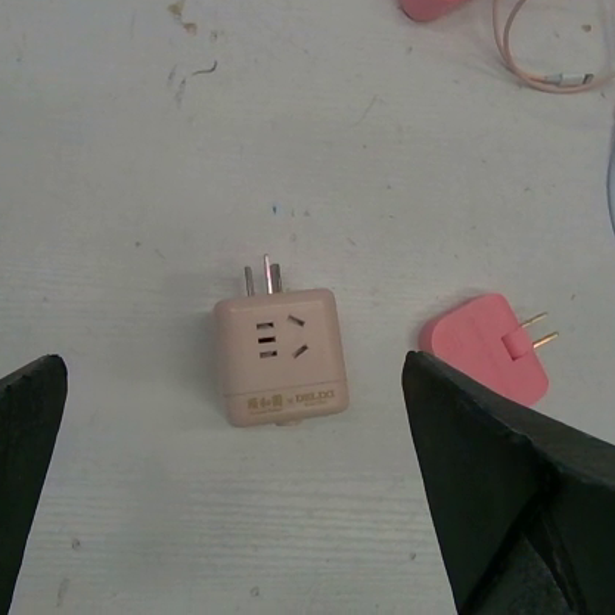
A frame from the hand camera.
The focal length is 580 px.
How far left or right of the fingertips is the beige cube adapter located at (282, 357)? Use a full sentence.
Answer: Measured sideways from the fingers, the position of the beige cube adapter located at (282, 357) is 1.5 centimeters to the right.
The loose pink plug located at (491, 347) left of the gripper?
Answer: no
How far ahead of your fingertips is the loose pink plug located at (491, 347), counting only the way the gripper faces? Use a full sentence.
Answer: Measured along the approach axis, the fingertips are short of the loose pink plug located at (491, 347) by 9.5 centimeters.
